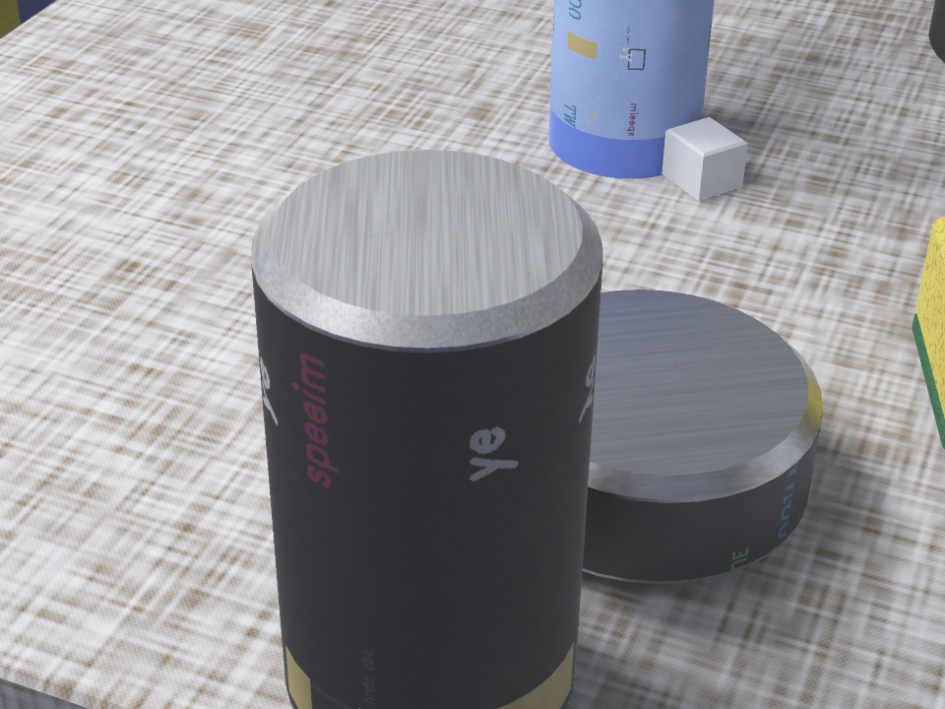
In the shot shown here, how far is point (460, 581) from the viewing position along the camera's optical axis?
0.32 metres

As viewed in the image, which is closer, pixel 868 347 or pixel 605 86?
pixel 868 347

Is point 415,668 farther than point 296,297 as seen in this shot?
Yes

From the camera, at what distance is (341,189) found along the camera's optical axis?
0.32 meters

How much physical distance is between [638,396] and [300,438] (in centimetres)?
12.5

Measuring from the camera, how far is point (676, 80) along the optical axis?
55.1 cm

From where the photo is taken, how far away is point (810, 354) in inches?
19.27

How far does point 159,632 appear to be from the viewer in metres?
0.40

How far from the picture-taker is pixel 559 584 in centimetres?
34.2

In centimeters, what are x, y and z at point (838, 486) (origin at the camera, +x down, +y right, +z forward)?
(3.5, 9.6, 44.2)

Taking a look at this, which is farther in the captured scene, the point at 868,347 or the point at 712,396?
the point at 868,347

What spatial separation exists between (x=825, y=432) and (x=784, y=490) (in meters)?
0.06

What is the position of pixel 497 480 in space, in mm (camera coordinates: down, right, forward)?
(23, 5, 311)

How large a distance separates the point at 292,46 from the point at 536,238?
14.16 inches

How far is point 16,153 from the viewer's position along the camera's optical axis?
57.9 cm

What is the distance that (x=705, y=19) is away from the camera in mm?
548

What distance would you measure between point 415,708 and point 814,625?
11.0 cm

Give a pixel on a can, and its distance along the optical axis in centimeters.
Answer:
(694, 439), 40.2 centimeters
